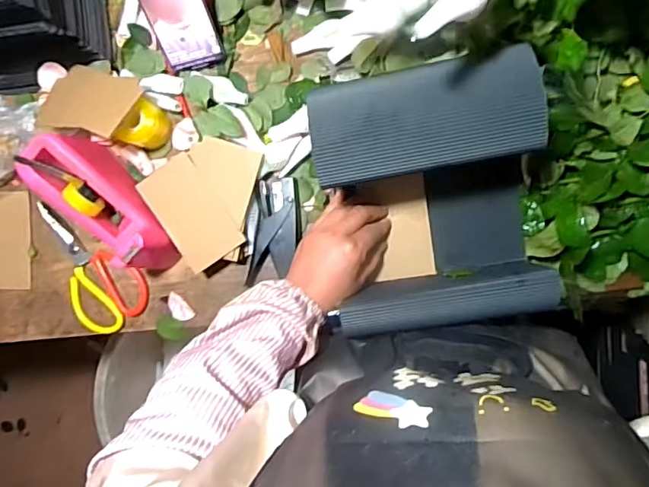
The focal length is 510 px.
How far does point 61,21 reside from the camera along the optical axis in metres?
0.579

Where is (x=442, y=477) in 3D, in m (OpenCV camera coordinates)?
(0.062, 0.123, 0.265)

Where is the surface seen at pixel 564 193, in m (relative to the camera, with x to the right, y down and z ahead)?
(0.272, -0.056, 0.572)

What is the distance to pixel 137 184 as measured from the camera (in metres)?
0.649

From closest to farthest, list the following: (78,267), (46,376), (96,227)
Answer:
(96,227) → (78,267) → (46,376)

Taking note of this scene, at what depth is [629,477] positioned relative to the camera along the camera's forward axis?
0.261 metres

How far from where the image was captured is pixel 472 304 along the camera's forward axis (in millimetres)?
498

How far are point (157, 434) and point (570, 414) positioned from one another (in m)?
0.313

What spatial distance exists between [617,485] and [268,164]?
1.631 ft

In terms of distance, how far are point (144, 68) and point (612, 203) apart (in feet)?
2.062

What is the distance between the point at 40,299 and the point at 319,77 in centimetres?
49.8

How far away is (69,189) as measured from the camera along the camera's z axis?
608 millimetres

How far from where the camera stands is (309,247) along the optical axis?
550 mm

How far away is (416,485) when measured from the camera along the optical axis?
0.261m

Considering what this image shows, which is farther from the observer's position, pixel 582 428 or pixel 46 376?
pixel 46 376

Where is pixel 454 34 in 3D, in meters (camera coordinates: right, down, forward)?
(0.137, -0.219, 0.531)

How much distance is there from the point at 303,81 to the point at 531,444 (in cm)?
51.1

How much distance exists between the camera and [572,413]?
1.002ft

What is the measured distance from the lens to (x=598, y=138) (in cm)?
58.0

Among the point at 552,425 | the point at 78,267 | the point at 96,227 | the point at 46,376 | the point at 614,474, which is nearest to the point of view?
the point at 614,474

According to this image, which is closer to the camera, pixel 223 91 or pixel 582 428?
pixel 582 428

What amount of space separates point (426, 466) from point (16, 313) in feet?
2.212

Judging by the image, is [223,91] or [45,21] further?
[223,91]
